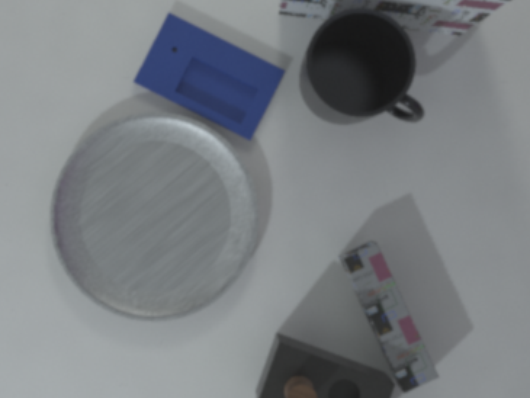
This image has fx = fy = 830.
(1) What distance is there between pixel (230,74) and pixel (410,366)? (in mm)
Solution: 319
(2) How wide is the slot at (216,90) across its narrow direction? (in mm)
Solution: 38
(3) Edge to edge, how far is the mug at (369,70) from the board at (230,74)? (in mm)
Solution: 14
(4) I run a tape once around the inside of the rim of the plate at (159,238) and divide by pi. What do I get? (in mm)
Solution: 191
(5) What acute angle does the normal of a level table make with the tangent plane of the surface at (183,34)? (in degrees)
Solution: 90
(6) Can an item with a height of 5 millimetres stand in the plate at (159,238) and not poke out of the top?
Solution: Yes
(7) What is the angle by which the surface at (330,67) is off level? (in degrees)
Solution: 0
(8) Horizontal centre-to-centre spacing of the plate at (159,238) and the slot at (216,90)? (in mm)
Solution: 133
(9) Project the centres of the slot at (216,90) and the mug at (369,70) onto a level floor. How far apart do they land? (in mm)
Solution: 123
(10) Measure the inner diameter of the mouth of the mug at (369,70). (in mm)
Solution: 83
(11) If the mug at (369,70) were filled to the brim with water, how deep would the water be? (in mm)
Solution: 111
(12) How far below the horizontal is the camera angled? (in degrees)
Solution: 88
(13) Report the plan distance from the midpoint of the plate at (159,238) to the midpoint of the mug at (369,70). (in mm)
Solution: 223
